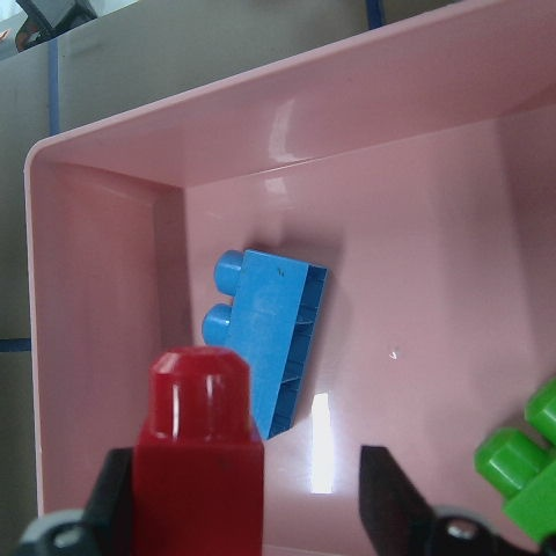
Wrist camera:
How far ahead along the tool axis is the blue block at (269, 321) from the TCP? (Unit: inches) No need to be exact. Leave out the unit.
5
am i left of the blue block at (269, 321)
Yes.
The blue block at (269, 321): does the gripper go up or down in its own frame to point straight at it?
up
